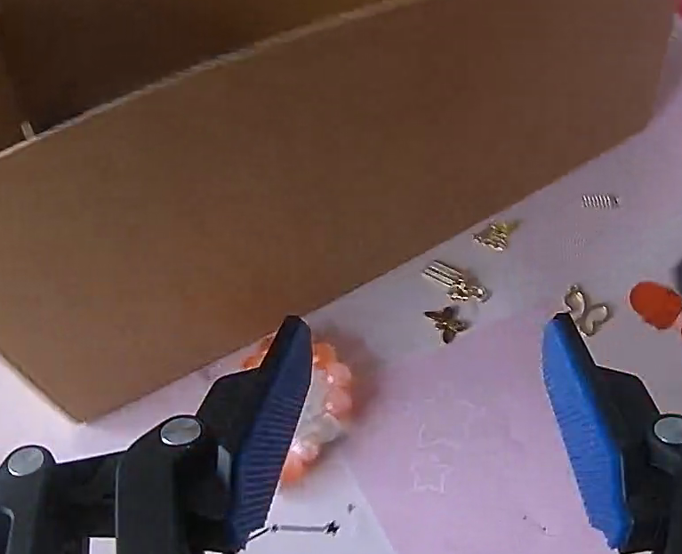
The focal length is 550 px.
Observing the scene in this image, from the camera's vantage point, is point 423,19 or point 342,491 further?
point 342,491

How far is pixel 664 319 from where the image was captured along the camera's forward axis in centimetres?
18.1

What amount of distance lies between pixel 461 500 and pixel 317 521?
0.044 metres

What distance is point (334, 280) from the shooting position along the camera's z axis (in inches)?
7.82

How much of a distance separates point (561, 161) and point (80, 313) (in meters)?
0.197

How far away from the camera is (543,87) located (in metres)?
0.176

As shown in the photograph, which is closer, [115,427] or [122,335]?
[122,335]

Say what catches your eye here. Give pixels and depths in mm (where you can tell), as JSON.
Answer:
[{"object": "larger gold butterfly pendant", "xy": [586, 310]}, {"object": "small gold butterfly charm", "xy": [445, 324], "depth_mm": 196}, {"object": "open cardboard box", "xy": [284, 162], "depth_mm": 146}, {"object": "orange bead bracelet", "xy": [328, 402]}]

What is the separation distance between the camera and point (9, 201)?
11.3 cm

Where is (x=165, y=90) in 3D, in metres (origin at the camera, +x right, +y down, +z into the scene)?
(-0.040, -0.040, 0.113)

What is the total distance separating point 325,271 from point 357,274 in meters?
0.016

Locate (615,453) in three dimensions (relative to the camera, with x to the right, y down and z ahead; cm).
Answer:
(4.0, 2.8, 7.2)

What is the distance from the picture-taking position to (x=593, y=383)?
0.088 m

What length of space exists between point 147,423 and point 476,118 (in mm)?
158

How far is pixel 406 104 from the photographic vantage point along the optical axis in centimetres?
15.1

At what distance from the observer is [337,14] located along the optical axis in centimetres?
35.0

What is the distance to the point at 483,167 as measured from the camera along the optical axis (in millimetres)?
194

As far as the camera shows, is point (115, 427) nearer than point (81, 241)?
No
